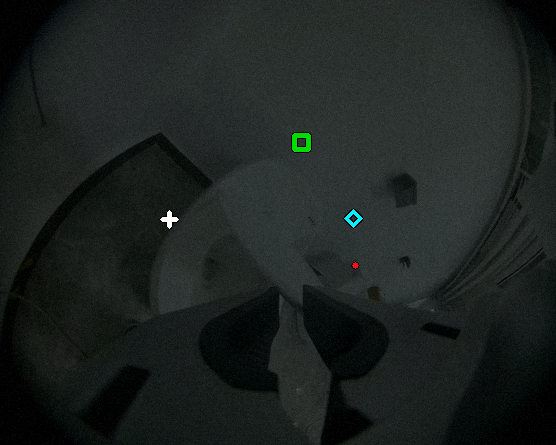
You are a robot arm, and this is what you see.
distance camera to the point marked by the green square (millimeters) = 583
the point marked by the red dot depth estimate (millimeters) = 937
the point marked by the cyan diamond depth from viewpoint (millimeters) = 875
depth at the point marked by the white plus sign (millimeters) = 603
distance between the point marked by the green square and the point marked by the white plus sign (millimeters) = 753
